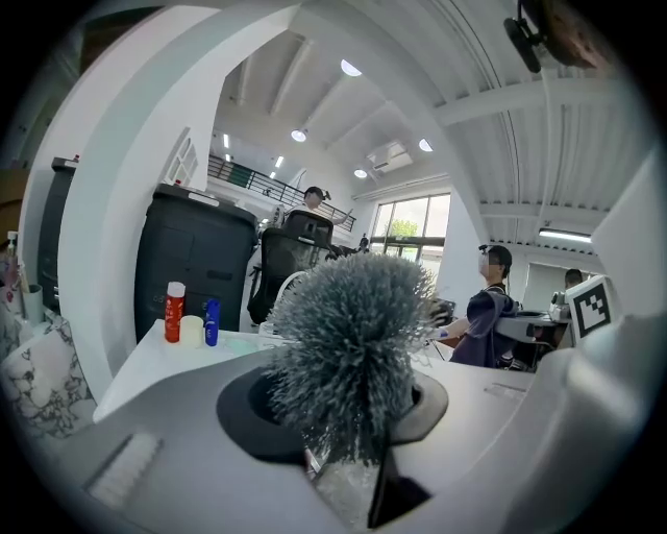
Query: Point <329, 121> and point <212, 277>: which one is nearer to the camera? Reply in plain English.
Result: The nearer one is point <212, 277>.
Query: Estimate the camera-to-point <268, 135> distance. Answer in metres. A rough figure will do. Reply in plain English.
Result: About 4.1 metres.
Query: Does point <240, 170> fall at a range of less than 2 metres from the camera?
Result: Nope.
